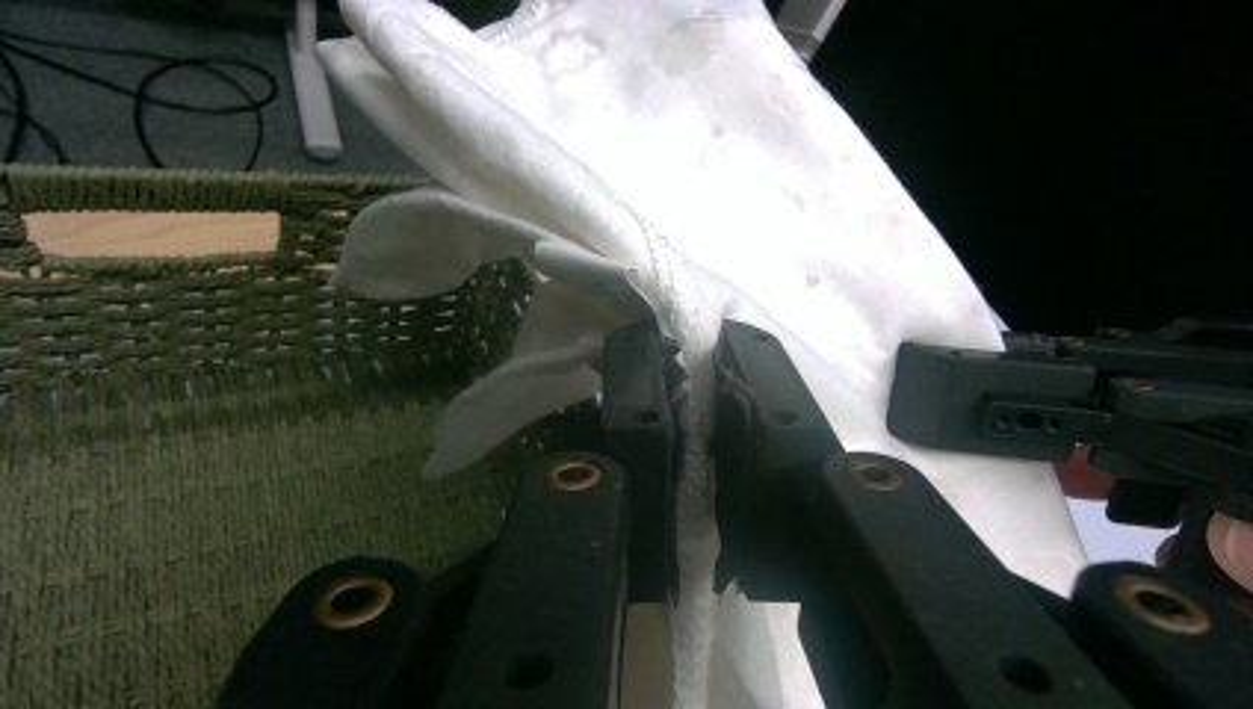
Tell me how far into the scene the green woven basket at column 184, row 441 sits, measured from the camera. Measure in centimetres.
28.3 centimetres
